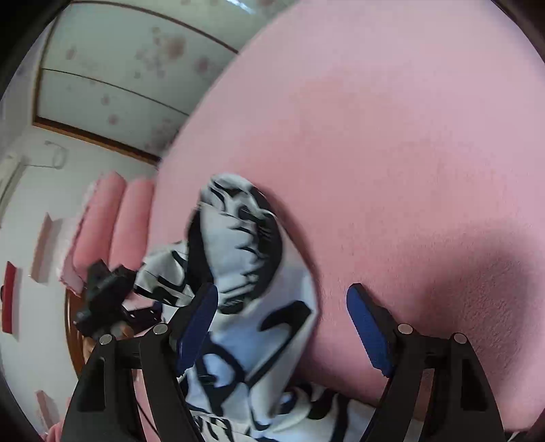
Quick one: depth of point column 208, row 77?
[A] 1.22 m
[B] 0.80 m
A
Can you estimate how far point column 412, row 268 is from point column 155, row 122?
[A] 1.24 m
[B] 2.17 m
[C] 3.81 m
B
Say the depth of point column 155, row 122.
[A] 0.85 m
[B] 1.53 m
[C] 0.27 m
[D] 0.48 m
B
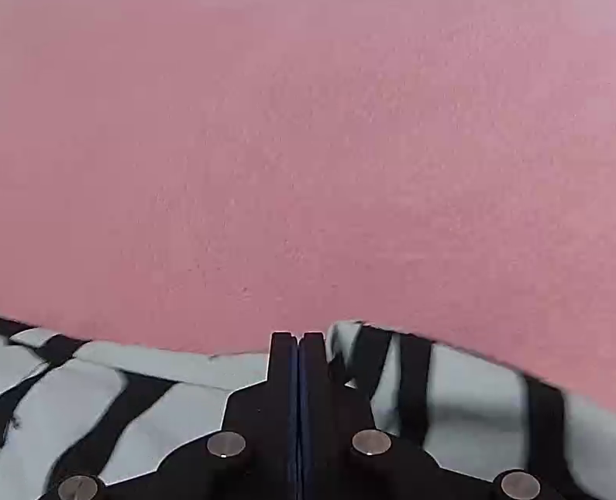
Quick one: depth of point column 288, row 370?
[A] 0.11 m
[B] 0.16 m
[C] 0.07 m
[D] 0.25 m
A
Can you estimate how far point column 277, row 416 is from point column 204, row 457?
[A] 0.02 m
[B] 0.03 m
A
Say the depth of point column 149, row 484.
[A] 0.04 m
[B] 0.07 m
[C] 0.25 m
[D] 0.13 m
B
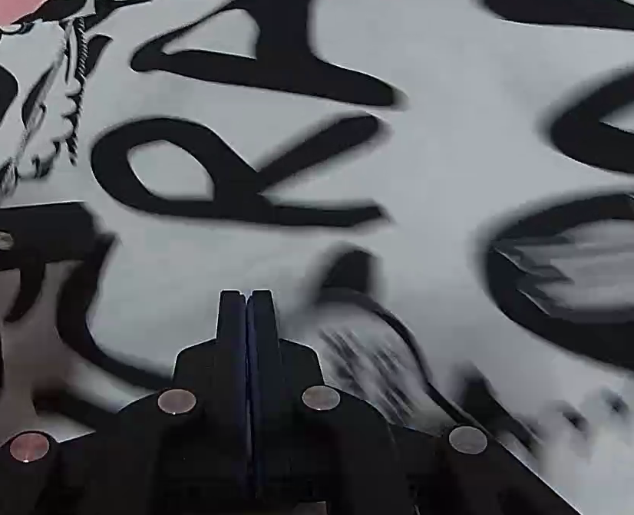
Quick one: depth of point column 601, row 325?
[A] 0.07 m
[B] 0.11 m
B
Can you estimate how far point column 56, row 388 is from point column 601, row 325?
[A] 0.18 m
[B] 0.34 m
A
Say the depth of point column 311, row 238.
[A] 0.39 m
[B] 0.14 m
[C] 0.64 m
[D] 0.24 m
B
